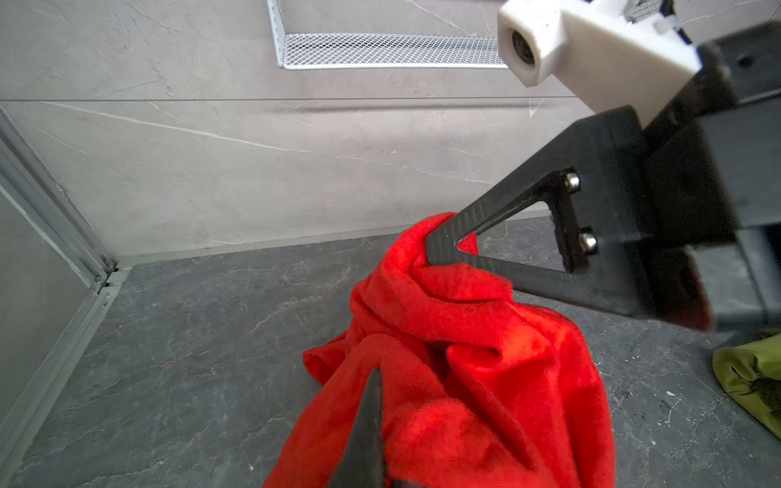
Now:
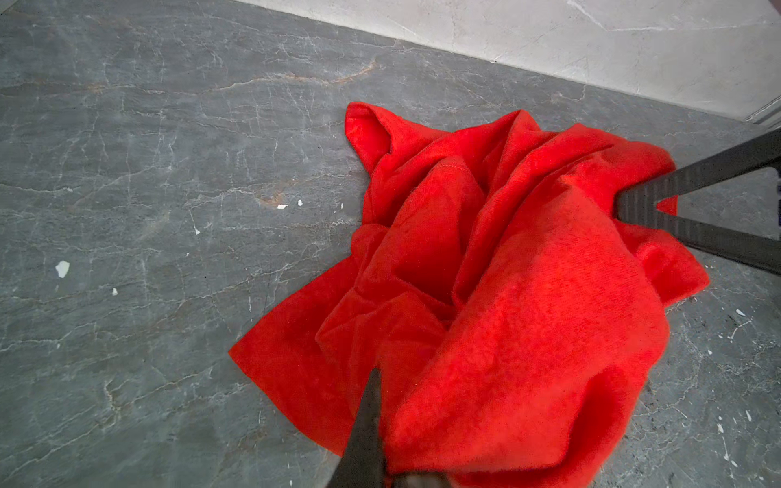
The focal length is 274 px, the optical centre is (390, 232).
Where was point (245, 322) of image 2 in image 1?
out of view
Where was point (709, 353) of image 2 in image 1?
[653, 443]
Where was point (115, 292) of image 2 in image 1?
out of view
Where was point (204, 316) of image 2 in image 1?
out of view
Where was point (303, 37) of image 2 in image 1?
[298, 262]
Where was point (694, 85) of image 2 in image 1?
hidden
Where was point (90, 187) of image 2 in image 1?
[174, 455]
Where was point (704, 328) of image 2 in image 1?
[644, 420]
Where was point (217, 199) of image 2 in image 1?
[260, 432]
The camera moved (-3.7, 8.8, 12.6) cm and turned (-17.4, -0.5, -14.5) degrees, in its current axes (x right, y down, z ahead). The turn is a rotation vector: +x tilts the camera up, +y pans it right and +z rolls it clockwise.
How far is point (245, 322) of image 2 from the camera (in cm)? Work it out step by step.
In image 1: out of view, so can't triangulate
Depth by eye ≈ 17.4 cm
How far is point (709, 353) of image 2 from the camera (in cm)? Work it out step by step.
In image 1: (653, 443)
Lens distortion: small, but non-square pixels can throw off triangulation
Depth by eye ≈ 24.3 cm
